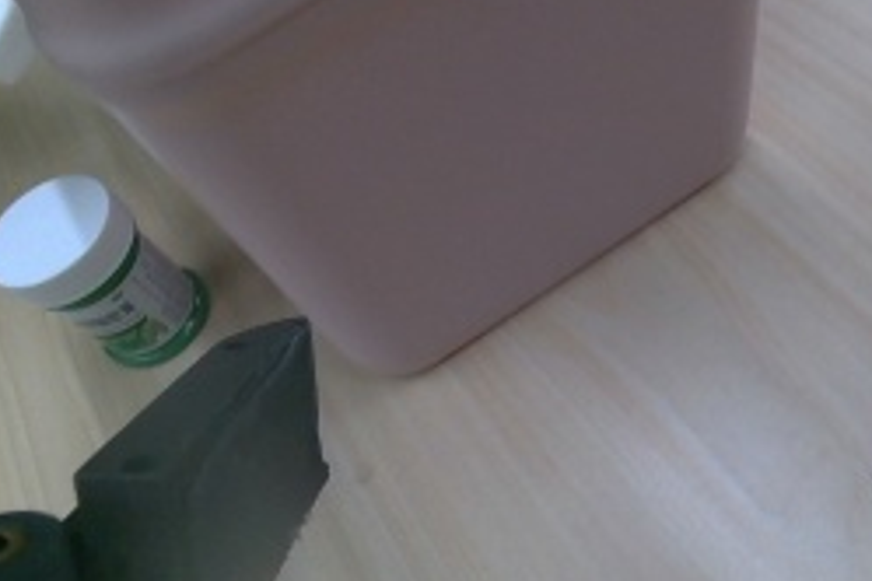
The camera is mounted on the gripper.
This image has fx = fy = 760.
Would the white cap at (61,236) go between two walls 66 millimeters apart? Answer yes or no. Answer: Yes.
